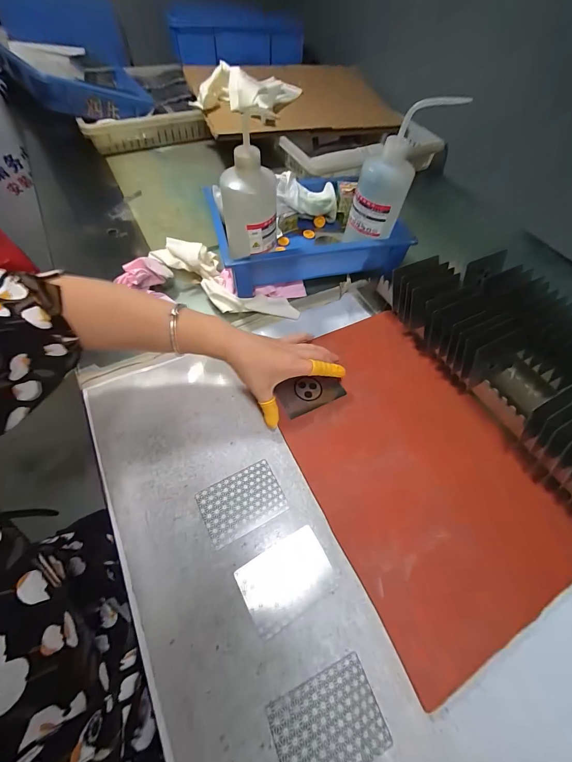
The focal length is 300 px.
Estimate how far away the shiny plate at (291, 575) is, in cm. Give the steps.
Endpoints: (247, 609), (325, 555)
Actual size: about 9.4 cm
Size in the image = sqrt((325 - 247)^2 + (609 - 555)^2) = 95 px
Depth = focal length * actual size / size in the image = 300 * 9.4 / 95 = 29.7 cm
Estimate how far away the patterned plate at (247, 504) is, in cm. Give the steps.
Endpoints: (204, 523), (279, 483)
Actual size: about 9.4 cm
Size in the image = sqrt((279 - 204)^2 + (523 - 483)^2) = 85 px
Depth = focal length * actual size / size in the image = 300 * 9.4 / 85 = 33.2 cm
